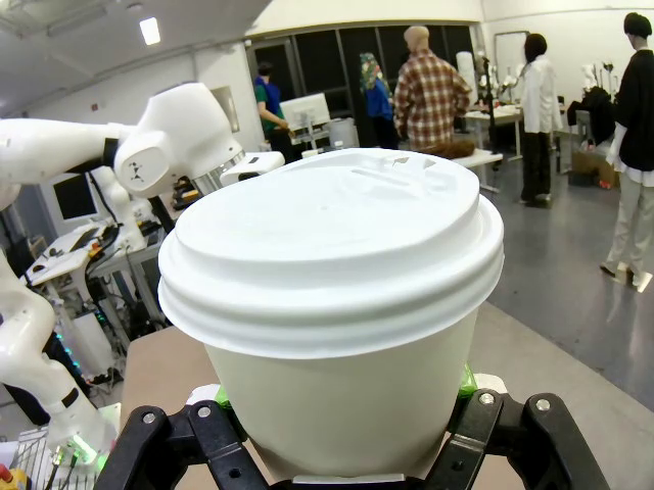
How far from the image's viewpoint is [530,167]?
3.295 meters

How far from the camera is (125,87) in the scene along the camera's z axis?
16.549 feet

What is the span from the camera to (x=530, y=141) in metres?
3.167

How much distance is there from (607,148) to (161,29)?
17.871 ft

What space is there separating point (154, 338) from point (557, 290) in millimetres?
2341

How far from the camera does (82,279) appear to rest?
6.497 ft

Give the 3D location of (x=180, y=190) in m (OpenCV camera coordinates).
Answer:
(-0.937, -0.401, 2.248)

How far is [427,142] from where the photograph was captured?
2.426 m

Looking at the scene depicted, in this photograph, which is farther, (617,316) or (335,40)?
(335,40)

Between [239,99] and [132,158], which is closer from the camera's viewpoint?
[132,158]

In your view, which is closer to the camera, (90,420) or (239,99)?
(90,420)

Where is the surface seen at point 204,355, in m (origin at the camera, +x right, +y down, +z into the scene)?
(-0.278, 0.235, 0.801)

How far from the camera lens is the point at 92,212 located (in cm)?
254.4

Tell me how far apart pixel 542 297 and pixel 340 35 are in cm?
557.2

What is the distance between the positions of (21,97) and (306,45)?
464.8cm

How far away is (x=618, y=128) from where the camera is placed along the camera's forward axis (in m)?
1.639

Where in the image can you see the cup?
(328, 306)

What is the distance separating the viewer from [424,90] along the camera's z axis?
7.406ft
